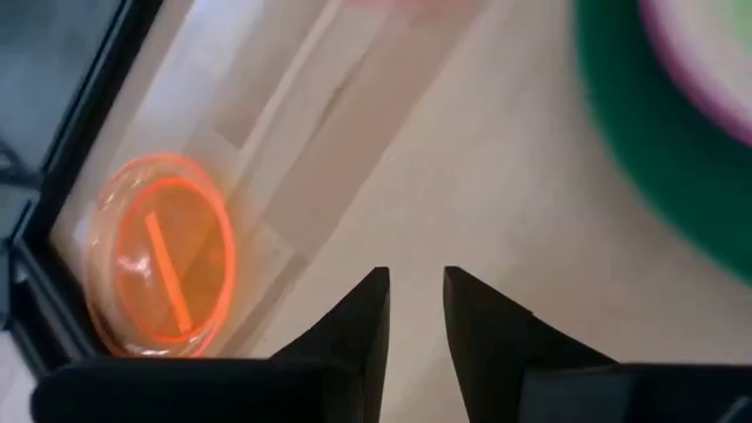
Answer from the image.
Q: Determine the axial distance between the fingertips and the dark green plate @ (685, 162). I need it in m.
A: 0.069 m
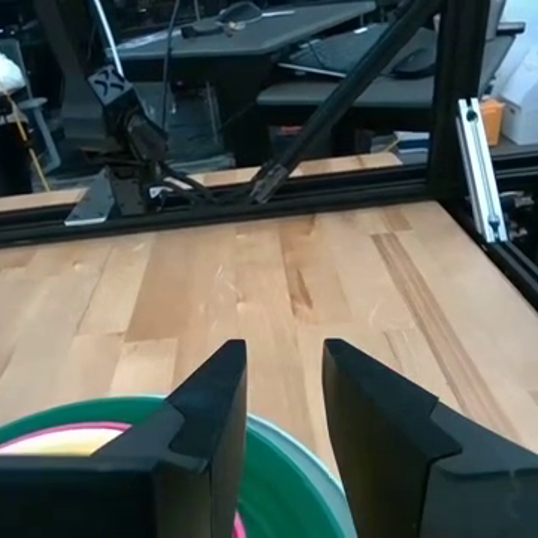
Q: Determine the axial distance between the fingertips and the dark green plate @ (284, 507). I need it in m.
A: 0.081 m
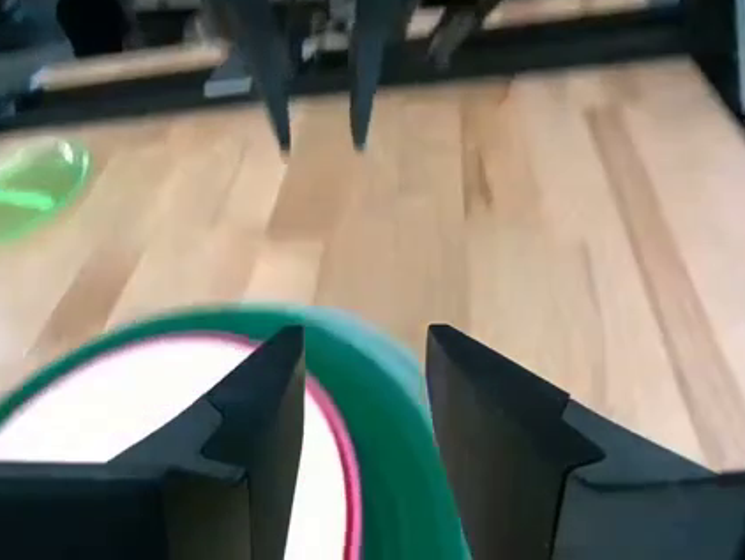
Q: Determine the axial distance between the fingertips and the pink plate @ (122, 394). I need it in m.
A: 0.154 m
